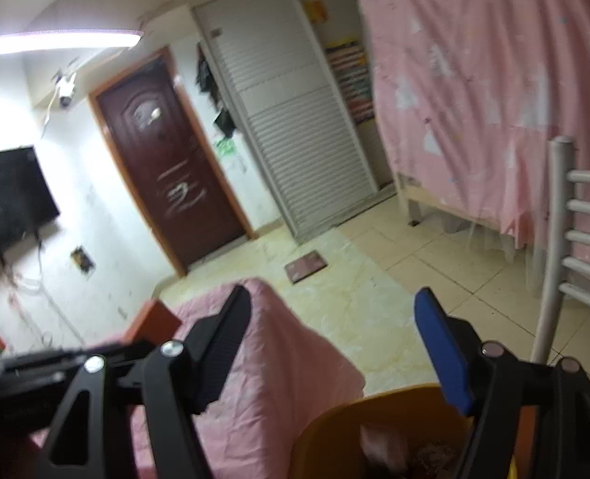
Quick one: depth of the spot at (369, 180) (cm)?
224.0 centimeters
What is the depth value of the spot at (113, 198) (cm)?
238.3 centimeters
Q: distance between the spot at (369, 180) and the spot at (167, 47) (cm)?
220.8 centimeters
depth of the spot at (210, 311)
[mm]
400 millimeters
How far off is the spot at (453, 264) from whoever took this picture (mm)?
1296 millimeters
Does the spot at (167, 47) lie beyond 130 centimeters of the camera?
Yes
